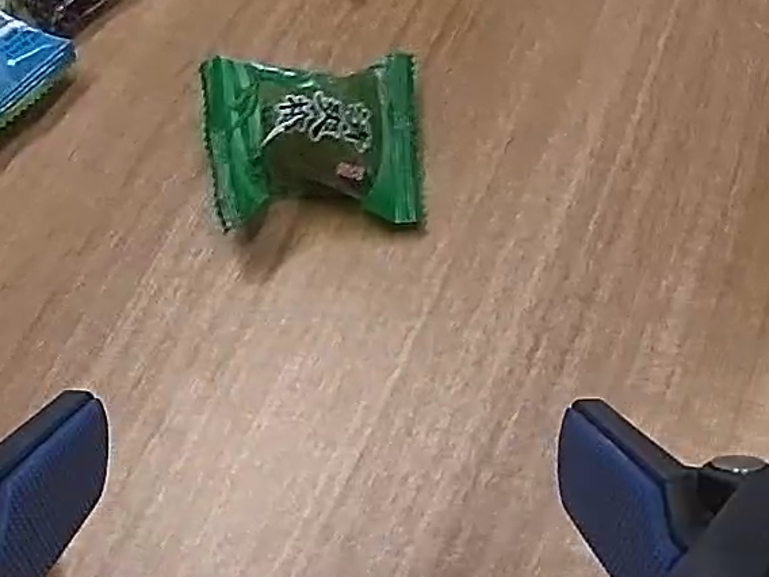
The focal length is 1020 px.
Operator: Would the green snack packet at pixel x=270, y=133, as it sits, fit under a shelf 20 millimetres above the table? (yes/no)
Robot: no
